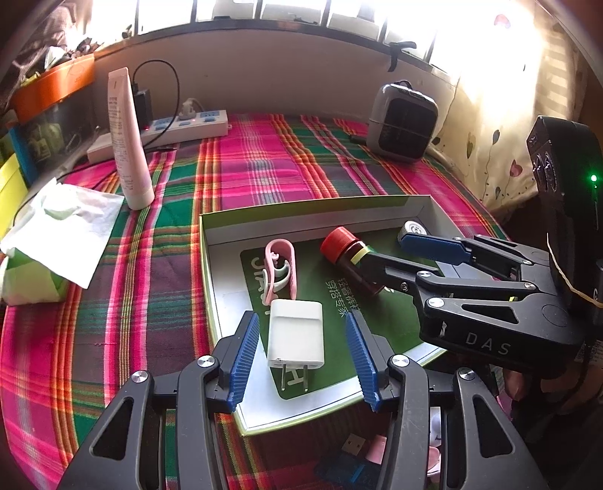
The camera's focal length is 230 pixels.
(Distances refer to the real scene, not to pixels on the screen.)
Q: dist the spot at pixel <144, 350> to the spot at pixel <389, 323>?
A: About 0.180 m
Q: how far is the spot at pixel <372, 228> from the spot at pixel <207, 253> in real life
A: About 0.158 m
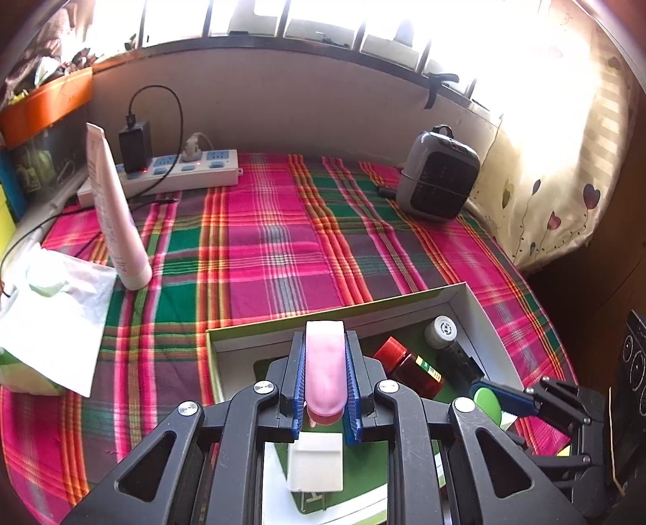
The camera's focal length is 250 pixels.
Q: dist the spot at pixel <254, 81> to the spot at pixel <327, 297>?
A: About 0.396 m
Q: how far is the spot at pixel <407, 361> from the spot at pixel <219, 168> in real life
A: About 0.309 m
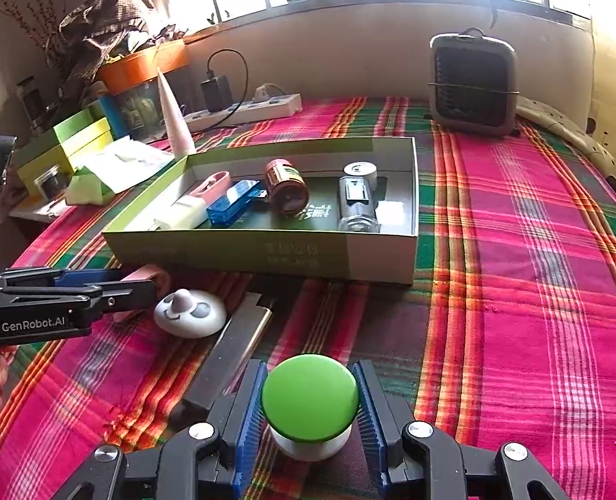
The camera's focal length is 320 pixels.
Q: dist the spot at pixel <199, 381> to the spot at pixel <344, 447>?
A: About 0.076 m
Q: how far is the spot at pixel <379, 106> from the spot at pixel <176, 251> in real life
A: About 0.427 m
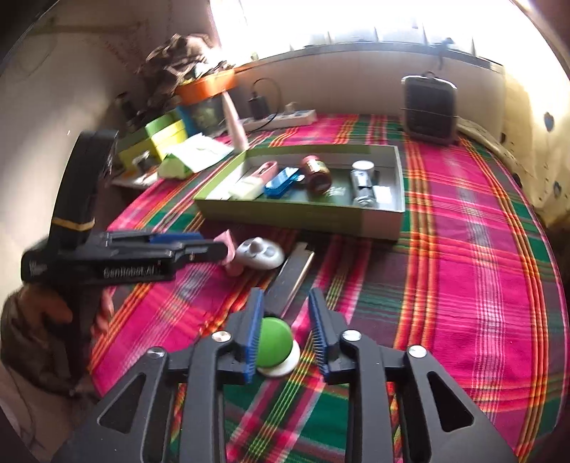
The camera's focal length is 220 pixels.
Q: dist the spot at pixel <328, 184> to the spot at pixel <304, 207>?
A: About 0.071 m
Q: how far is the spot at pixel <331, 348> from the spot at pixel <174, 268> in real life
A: About 0.105 m
